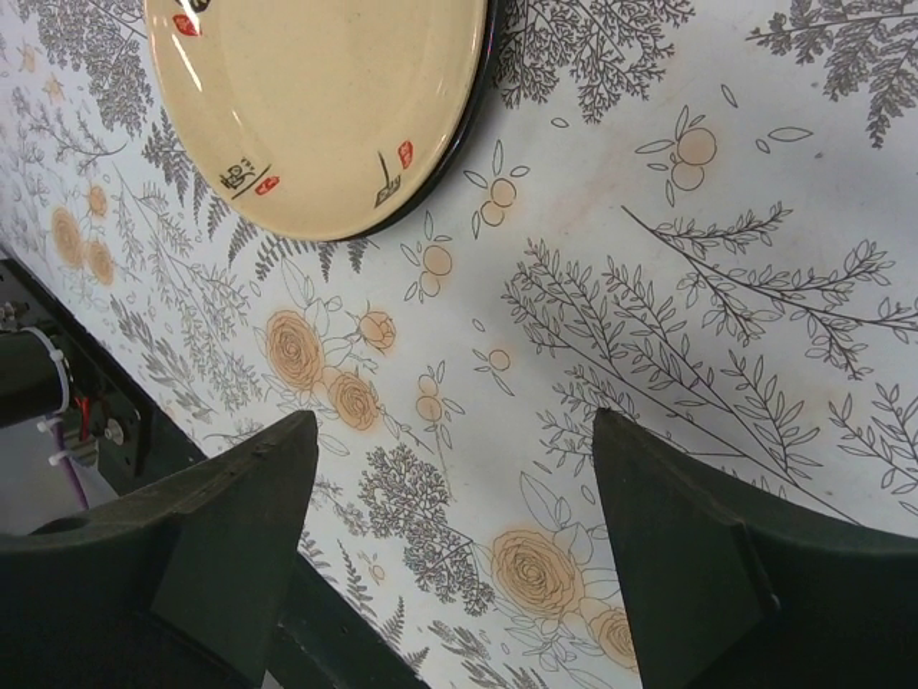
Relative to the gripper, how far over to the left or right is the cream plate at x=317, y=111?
5 centimetres to the left
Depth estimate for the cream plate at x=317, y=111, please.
21 centimetres
